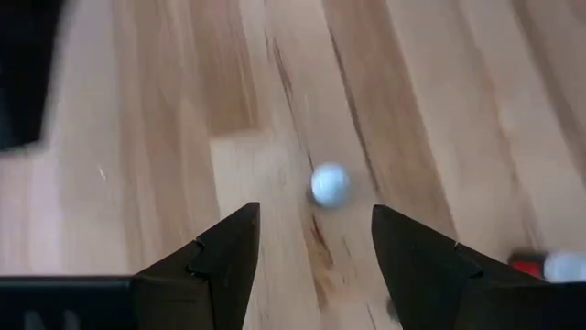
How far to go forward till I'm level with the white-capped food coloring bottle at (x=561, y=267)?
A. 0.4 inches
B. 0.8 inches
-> B.
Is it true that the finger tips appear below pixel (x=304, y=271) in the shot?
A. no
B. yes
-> A.
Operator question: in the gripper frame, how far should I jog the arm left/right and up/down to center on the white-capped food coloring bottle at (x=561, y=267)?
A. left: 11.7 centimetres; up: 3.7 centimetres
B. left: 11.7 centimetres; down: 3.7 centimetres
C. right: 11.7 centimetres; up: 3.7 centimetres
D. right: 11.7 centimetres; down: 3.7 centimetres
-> D.
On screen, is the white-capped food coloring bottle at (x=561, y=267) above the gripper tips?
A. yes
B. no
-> B.
